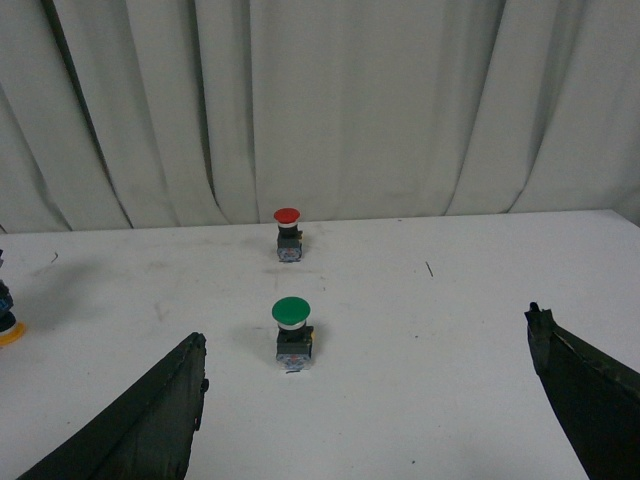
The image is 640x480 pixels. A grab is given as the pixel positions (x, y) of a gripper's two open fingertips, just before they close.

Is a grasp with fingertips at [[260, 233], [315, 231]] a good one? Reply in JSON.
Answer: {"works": true}

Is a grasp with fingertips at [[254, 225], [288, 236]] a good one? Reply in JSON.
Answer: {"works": false, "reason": "finger_hits_object"}

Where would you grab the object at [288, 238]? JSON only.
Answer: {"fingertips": [[268, 233], [306, 230]]}

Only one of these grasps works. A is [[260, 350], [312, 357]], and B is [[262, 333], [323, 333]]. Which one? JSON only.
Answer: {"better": "B", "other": "misses"}

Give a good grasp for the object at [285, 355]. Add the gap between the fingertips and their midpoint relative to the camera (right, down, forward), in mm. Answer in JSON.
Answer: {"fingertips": [[265, 330], [320, 330]], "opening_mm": 57, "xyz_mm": [-28, 88, 409]}

